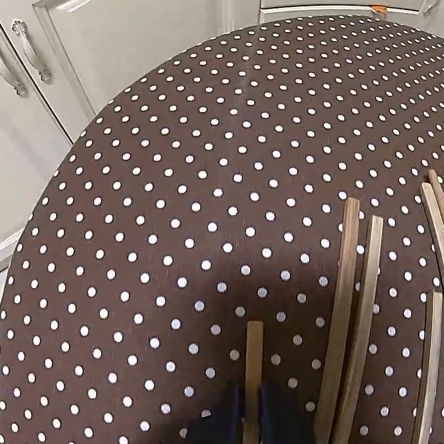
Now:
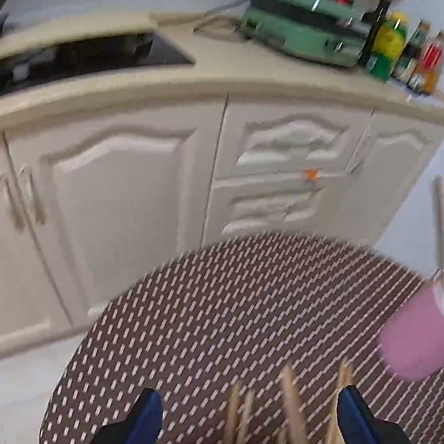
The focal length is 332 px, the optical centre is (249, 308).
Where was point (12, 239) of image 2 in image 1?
[15, 107]
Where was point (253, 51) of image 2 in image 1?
out of view
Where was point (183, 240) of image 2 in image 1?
hidden
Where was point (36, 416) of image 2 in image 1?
hidden
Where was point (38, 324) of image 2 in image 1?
hidden
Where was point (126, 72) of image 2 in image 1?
out of view
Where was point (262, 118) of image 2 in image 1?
out of view
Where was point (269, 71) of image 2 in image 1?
out of view
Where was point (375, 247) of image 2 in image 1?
out of view
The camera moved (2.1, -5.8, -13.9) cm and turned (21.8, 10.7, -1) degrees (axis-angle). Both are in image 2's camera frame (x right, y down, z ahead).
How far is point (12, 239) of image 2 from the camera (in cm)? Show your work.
In image 1: (15, 107)
Lens distortion: too large to triangulate
Depth by eye ~ 54.0 cm
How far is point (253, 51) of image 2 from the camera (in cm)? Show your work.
In image 1: out of view, so can't triangulate
Depth by eye ~ 61.6 cm
